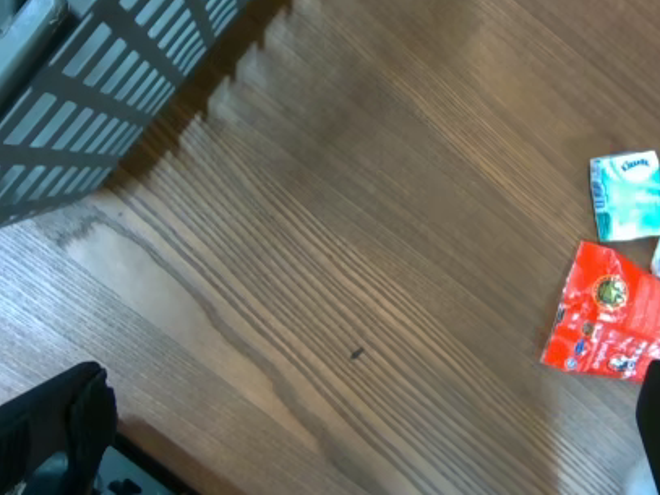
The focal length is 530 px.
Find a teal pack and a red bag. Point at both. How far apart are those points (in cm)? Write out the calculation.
Teal pack: pixel (626, 172), depth ≈ 43.8 cm
Red bag: pixel (633, 322), depth ≈ 45.8 cm
Offset across the image ≈ 13.0 cm
Depth offset = 45.8 - 43.8 = 2.0 cm
Straight-line distance = sqrt(offset across the image^2 + depth offset^2) = sqrt(13.0^2 + 2.0^2) = 13.2 cm
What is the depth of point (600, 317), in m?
0.459
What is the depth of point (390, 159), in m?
0.442
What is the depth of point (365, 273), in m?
0.441
